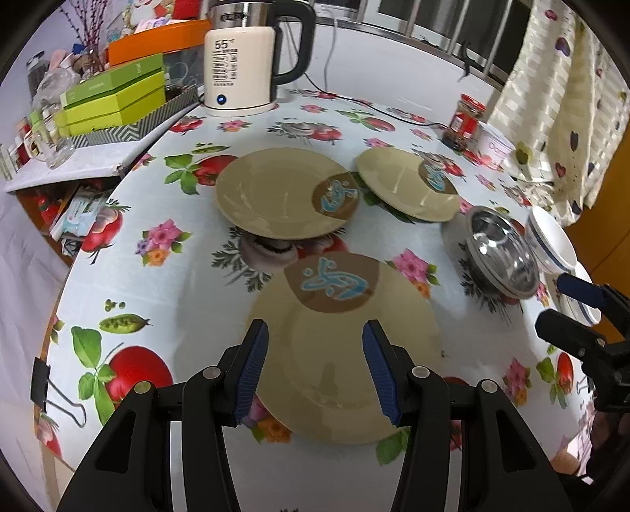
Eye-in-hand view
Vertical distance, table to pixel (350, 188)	0.018 meters
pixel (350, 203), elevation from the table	0.019 meters
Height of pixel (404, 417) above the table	0.098 meters
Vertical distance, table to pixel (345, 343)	0.000 meters
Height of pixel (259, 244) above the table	0.000 meters
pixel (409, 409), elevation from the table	0.100 meters
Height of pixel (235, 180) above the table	0.016 meters
